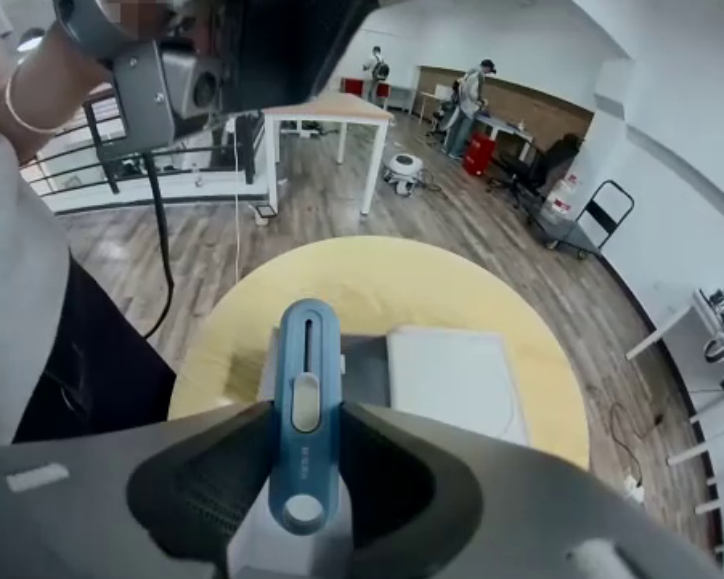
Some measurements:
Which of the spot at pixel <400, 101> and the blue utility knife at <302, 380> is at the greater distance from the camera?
spot at pixel <400, 101>
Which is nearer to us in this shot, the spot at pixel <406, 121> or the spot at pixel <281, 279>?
spot at pixel <281, 279>
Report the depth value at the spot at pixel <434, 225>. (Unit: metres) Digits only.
1.84
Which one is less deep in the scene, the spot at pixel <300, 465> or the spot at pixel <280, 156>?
spot at pixel <300, 465>
